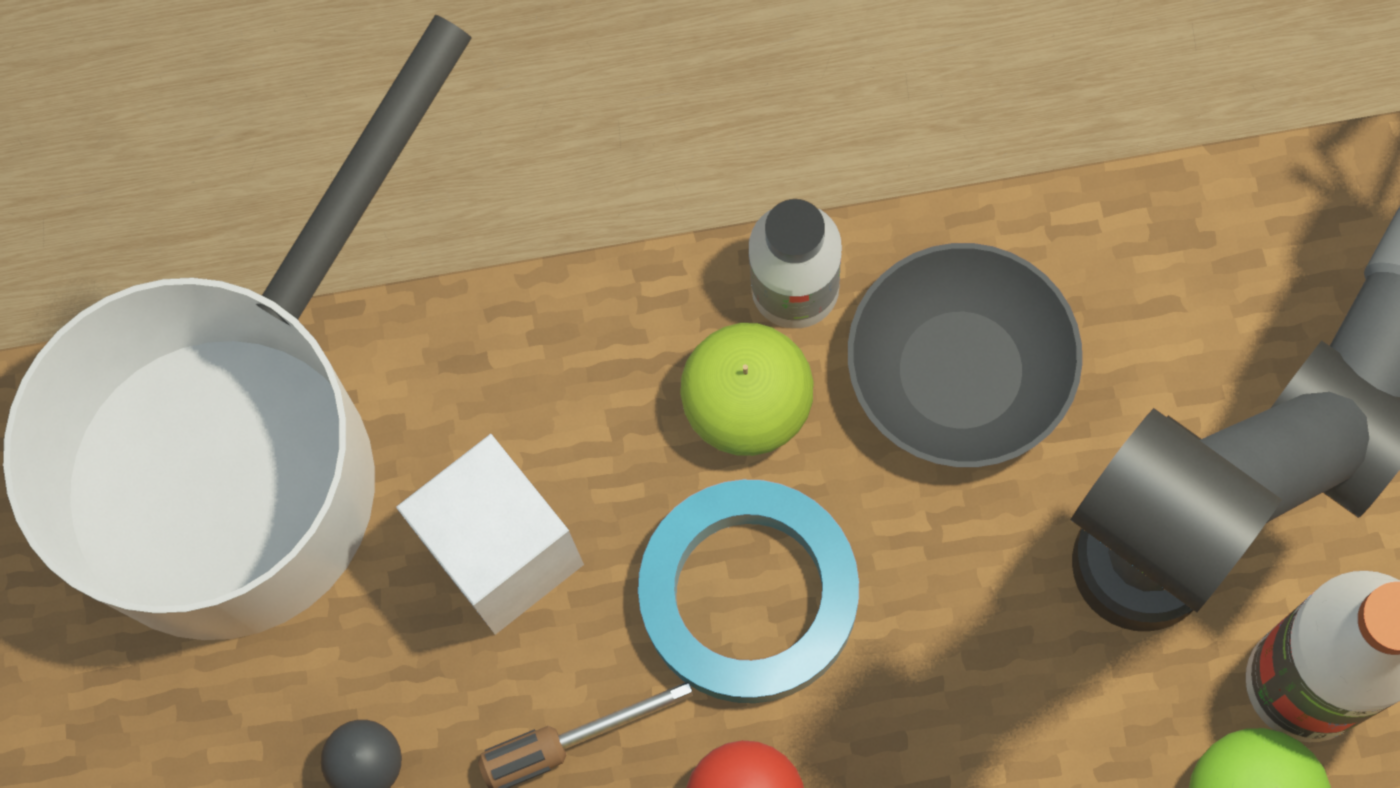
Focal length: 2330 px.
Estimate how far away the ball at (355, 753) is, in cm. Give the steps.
Physical size: about 3.9 cm
Opposite edges: (321, 753), (400, 753)
Size in pixels = 400 - 321 = 79 px
Distance = focal length * physical size / size in pixels = 2330 * 3.9 / 79 = 115.0 cm
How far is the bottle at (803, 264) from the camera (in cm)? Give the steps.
Physical size: about 4.6 cm
Opposite edges: (750, 264), (840, 264)
Size in pixels = 840 - 750 = 90 px
Distance = focal length * physical size / size in pixels = 2330 * 4.6 / 90 = 119.1 cm
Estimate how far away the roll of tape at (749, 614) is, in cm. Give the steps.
Physical size: about 11.4 cm
Opposite edges: (749, 480), (749, 702)
Size in pixels = 702 - 480 = 222 px
Distance = focal length * physical size / size in pixels = 2330 * 11.4 / 222 = 119.6 cm
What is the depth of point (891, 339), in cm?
123.7
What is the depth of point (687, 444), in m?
1.236
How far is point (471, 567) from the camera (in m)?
1.135
